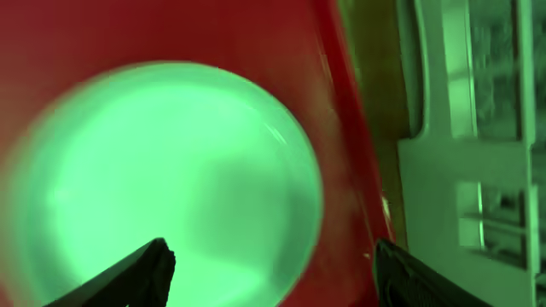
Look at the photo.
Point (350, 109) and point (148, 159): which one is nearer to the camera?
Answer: point (148, 159)
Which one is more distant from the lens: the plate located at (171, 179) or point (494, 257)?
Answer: point (494, 257)
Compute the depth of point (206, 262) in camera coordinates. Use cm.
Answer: 19.2
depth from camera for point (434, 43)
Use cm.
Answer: 19.9
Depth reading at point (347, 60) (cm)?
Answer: 21.4
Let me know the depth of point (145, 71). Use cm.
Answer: 16.7
